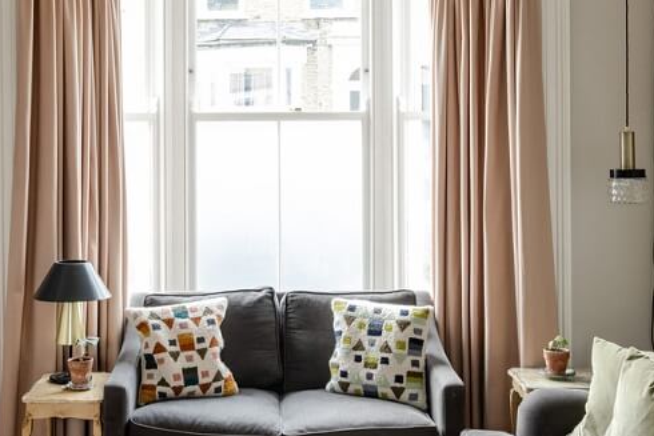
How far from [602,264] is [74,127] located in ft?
7.55

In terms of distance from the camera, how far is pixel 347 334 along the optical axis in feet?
14.7

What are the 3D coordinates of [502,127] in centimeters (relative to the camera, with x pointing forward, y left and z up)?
(468, -73, 38)

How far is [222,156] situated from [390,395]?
4.40ft

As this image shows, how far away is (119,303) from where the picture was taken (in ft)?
15.1

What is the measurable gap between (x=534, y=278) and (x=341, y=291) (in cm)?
83

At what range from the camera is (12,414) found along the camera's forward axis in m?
4.46

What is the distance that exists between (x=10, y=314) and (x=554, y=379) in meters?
2.20

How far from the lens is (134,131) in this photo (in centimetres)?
489

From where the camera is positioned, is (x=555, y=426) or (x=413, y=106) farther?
(x=413, y=106)

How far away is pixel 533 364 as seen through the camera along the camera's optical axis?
461cm

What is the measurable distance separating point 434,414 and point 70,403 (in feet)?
4.49

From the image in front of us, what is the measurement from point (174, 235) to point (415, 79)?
1.29m

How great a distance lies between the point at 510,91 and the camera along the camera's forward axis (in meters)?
4.66

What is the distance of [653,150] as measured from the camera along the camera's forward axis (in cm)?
478

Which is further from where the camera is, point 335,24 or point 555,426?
point 335,24

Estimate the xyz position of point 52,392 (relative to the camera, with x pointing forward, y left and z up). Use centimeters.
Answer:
(414, 105, -67)

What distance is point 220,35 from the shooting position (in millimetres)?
4939

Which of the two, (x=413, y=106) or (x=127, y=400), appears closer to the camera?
(x=127, y=400)

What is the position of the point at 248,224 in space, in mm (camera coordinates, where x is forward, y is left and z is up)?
(4944, 355, -31)

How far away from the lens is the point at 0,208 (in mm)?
4490
